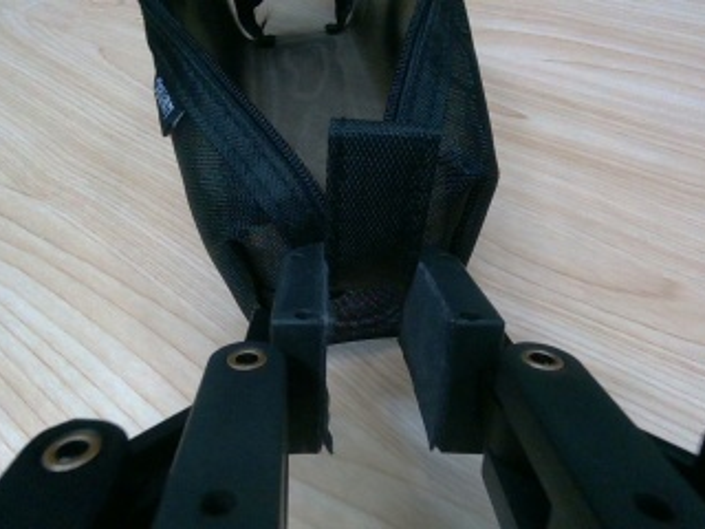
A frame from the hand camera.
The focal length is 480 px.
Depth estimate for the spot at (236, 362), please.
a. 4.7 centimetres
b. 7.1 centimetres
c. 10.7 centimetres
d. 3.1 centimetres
b.

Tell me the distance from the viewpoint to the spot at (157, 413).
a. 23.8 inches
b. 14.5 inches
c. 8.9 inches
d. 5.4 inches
d.

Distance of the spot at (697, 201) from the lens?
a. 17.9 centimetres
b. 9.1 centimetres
a.

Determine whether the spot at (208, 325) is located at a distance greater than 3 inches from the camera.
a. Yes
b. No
a.

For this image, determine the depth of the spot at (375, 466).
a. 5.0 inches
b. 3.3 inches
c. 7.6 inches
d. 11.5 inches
a.

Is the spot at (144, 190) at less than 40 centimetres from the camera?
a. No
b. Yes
b.

